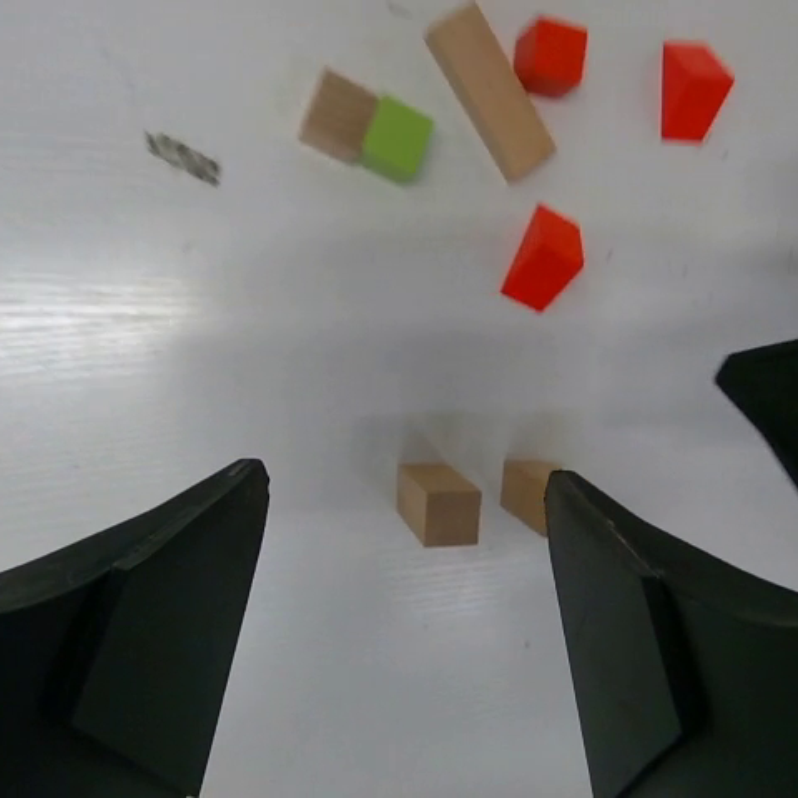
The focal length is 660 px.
[request] Should a centred tool travel away from or towards the right side of the frame to grab the red block at (549,258)?
[reply] towards
[request] If I push the red block at (549,258) from its left side, will it move toward the centre or away from the centre of the photo?
[reply] away from the centre
